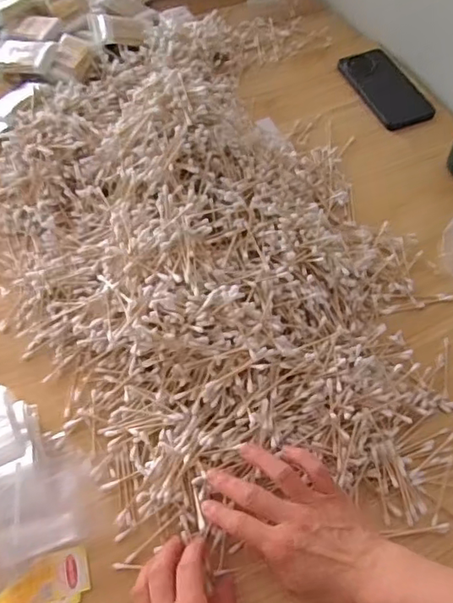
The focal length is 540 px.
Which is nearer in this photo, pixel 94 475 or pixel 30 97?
pixel 94 475

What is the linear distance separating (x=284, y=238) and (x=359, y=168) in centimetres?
21.7

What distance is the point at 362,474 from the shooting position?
1.543 feet

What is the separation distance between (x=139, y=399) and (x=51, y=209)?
10.03 inches

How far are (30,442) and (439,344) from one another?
1.331 feet

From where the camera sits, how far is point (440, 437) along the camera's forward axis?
491mm

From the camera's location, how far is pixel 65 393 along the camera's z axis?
0.55m

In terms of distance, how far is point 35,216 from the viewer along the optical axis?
0.63 m

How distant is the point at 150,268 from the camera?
1.750ft

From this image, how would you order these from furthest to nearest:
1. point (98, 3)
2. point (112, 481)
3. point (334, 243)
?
point (98, 3) → point (334, 243) → point (112, 481)

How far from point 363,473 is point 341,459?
0.089 feet

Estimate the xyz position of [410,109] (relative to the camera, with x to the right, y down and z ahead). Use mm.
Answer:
(241, -251, 721)

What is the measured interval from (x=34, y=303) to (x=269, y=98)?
0.42 metres

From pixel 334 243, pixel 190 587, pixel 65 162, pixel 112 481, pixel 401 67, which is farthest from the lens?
pixel 401 67

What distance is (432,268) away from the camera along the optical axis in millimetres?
588

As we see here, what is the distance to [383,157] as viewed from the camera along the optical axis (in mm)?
701

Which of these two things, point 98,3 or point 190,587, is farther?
point 98,3

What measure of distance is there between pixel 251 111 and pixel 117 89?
0.576 feet

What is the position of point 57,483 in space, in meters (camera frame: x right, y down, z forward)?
(-0.152, 0.164, 0.490)

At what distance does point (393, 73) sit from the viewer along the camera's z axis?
2.466 feet

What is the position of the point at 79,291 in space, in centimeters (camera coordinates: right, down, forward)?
(-15.3, -0.9, 58.5)

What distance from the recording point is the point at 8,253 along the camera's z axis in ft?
2.11

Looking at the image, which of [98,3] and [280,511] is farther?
[98,3]
